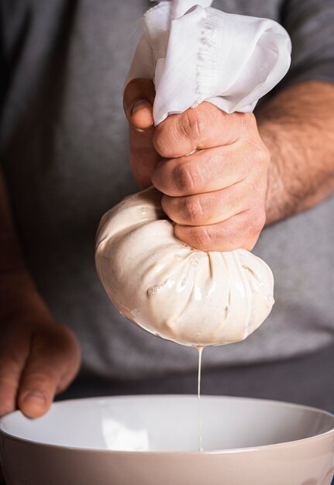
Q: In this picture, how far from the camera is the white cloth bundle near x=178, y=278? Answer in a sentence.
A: The z-distance from the camera to the white cloth bundle near x=178, y=278 is 60.5 centimetres.
